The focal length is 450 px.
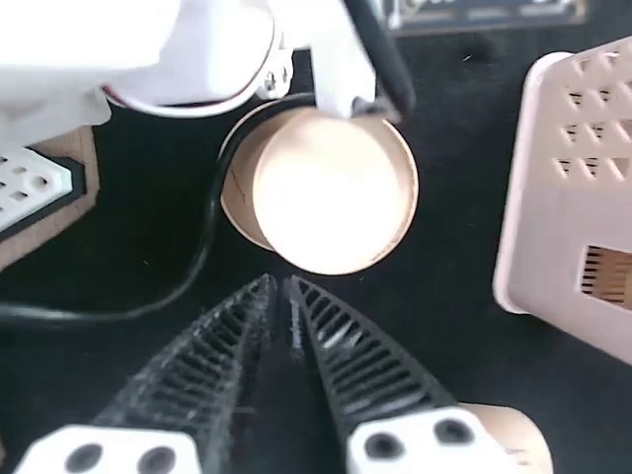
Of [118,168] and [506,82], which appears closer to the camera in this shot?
[118,168]

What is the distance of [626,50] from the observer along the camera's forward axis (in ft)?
0.613

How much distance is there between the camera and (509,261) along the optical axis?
9.82 inches

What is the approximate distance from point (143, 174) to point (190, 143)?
0.084 ft

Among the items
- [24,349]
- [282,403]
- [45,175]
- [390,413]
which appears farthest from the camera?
[282,403]

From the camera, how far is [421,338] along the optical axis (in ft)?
0.832

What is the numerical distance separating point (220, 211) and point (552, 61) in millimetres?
193

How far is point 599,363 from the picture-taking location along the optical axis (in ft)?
0.935

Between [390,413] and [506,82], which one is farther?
[506,82]

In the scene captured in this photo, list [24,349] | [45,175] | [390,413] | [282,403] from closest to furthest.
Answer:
[390,413] → [45,175] → [24,349] → [282,403]

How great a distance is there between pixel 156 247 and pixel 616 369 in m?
0.292

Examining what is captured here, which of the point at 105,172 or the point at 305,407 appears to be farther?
the point at 305,407

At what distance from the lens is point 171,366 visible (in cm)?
9.6

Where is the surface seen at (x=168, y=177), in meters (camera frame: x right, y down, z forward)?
(-0.066, -0.025, 0.210)

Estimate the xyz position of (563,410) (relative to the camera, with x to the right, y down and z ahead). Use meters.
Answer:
(0.162, 0.115, 0.288)

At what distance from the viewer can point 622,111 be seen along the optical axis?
186 mm

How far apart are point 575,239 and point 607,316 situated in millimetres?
37

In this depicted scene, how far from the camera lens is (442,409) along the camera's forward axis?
8.5cm

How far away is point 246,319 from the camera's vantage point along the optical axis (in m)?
0.115

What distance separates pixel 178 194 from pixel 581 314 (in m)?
0.191

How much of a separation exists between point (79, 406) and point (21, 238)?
0.277ft

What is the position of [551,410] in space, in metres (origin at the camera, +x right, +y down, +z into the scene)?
(0.153, 0.114, 0.286)

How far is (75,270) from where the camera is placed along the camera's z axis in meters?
0.206
